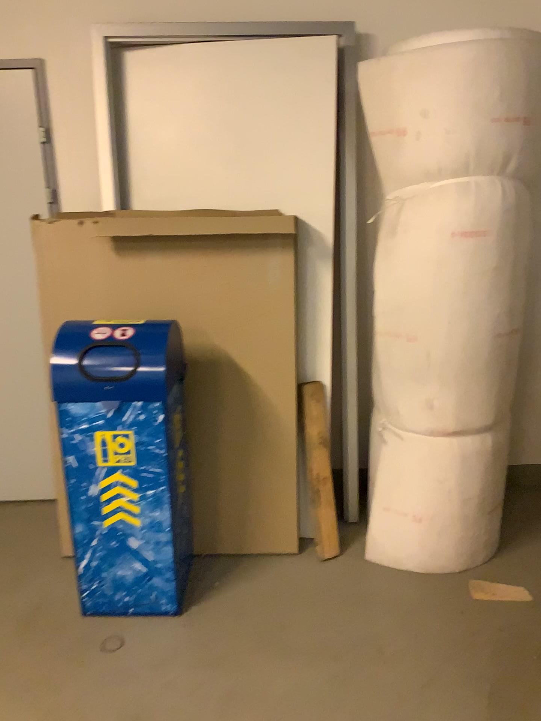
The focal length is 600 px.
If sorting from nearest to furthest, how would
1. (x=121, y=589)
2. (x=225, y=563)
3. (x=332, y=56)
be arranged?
(x=121, y=589)
(x=332, y=56)
(x=225, y=563)

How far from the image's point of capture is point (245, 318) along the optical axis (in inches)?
93.9

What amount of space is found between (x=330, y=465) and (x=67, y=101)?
2009 millimetres

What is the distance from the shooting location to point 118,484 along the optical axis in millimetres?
2049

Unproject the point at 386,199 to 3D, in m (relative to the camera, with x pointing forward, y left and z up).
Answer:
(2.19, -0.42, 0.56)

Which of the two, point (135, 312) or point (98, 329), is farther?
point (135, 312)

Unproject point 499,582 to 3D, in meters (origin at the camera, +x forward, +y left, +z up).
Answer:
(2.34, -0.89, -0.90)

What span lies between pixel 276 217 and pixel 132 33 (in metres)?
0.93

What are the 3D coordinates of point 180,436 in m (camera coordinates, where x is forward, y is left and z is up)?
(2.49, 0.37, -0.35)

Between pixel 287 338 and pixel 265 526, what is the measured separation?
813 millimetres

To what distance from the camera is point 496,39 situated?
190 centimetres

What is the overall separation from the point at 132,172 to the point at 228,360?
0.89 m

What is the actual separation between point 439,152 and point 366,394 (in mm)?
1313

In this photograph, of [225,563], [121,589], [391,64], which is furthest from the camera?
[225,563]

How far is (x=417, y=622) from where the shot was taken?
7.07 feet

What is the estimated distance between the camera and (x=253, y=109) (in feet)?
7.87

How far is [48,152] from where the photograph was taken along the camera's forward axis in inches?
101

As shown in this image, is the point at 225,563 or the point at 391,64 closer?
the point at 391,64

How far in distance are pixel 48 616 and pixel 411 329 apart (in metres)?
1.71

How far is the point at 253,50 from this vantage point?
93.0 inches

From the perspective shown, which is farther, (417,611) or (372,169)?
(372,169)

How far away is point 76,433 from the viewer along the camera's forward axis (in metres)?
2.00

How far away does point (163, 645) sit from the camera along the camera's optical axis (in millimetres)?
2082
